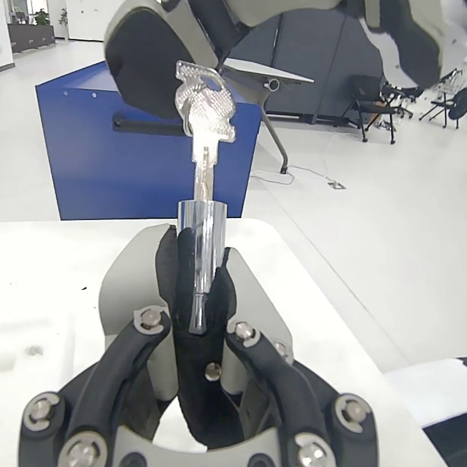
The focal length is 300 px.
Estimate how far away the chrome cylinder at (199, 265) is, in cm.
11.1
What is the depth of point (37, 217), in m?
1.655
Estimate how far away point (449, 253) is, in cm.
186.7
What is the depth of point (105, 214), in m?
0.652
